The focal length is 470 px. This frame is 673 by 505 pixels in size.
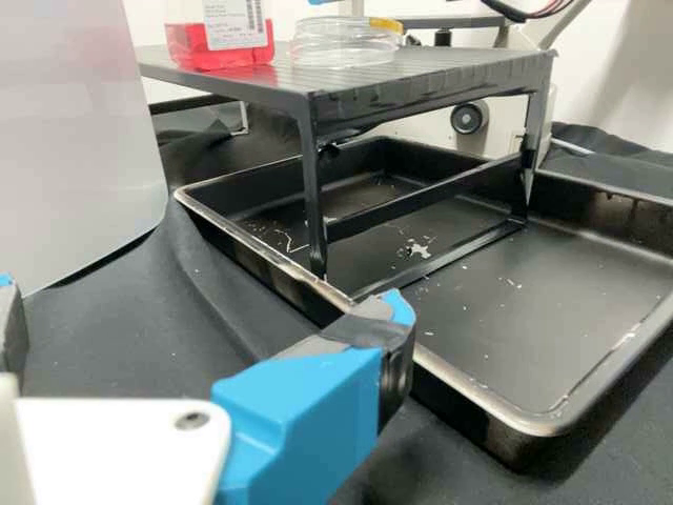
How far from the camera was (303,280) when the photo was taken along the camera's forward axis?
0.988 feet

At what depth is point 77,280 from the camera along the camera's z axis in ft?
1.294

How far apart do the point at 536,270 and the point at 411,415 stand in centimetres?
18.1

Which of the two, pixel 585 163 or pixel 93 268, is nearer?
pixel 93 268

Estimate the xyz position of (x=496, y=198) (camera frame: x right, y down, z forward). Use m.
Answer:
(0.165, -0.057, 0.479)

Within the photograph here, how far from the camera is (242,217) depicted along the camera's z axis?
49.5 centimetres

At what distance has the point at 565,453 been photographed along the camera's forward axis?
22.7cm

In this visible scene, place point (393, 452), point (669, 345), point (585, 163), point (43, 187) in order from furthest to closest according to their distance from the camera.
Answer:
point (585, 163)
point (43, 187)
point (669, 345)
point (393, 452)

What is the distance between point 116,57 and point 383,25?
21.8cm

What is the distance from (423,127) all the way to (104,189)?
384 mm

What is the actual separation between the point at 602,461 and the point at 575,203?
25.4 centimetres

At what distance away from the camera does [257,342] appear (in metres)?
0.286

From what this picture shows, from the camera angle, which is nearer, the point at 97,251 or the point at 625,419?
the point at 625,419

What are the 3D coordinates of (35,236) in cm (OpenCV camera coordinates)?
(-22.9, -1.4, 36.6)

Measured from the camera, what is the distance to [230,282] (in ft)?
1.181

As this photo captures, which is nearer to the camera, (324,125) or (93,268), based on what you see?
(324,125)

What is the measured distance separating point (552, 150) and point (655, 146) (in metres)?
0.138

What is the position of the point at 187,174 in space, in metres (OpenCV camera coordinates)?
(-0.185, -0.101, 0.596)

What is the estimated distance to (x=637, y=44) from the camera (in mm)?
610

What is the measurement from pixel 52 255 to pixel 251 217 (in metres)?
0.185

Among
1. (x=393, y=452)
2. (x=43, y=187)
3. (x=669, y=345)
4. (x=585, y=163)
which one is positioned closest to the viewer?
(x=393, y=452)

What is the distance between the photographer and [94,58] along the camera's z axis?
375mm

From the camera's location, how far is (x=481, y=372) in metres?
0.276
